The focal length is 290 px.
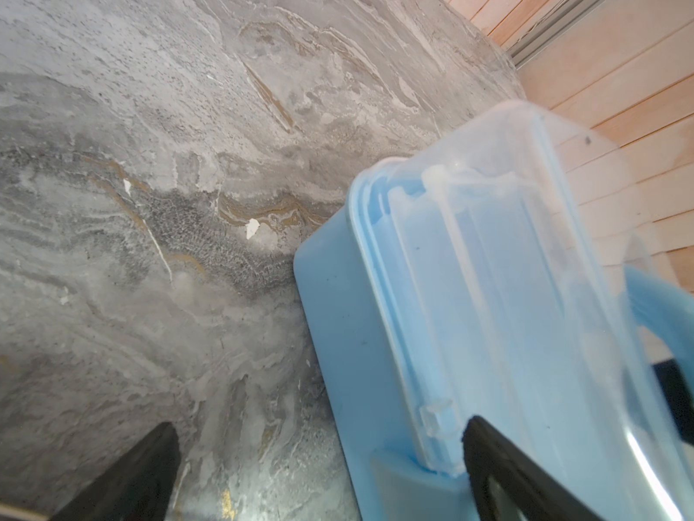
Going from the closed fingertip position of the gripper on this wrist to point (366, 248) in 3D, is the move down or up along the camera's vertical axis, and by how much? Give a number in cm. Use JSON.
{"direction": "up", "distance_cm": 5.7}

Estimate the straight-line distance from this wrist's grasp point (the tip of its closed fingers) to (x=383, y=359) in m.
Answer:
0.04

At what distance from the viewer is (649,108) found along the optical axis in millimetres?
559

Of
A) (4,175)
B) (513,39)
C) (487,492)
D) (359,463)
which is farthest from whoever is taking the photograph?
(513,39)

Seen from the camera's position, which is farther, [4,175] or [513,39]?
[513,39]

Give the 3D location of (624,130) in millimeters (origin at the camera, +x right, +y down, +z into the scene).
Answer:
(495, -218, 581)

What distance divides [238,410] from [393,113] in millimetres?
280

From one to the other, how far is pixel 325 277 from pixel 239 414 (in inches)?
2.93

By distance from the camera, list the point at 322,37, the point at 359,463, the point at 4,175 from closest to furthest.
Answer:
the point at 4,175
the point at 359,463
the point at 322,37

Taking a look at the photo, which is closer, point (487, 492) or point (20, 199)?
point (487, 492)

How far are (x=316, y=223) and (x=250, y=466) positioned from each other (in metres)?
0.13

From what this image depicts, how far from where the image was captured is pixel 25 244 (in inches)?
4.08

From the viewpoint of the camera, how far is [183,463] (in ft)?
0.38

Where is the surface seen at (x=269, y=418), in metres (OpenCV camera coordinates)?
(-0.040, 0.075, 0.143)

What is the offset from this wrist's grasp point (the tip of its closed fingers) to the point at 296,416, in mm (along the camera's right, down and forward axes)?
(-18, 24, 60)

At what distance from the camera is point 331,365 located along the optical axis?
6.15 inches

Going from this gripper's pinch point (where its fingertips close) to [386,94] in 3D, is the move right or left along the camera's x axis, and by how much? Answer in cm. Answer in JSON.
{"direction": "right", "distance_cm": 4.7}

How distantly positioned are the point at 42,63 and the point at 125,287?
10.5cm

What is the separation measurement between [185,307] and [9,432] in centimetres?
6.8

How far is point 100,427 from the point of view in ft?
0.34

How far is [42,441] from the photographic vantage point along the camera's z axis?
0.302ft

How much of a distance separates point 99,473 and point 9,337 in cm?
5.7

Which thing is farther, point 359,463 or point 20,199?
point 359,463

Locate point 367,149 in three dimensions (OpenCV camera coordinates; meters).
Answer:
(0.016, -0.089, 0.256)

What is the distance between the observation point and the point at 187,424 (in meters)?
0.12

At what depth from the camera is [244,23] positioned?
0.21 m

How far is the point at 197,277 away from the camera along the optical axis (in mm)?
140
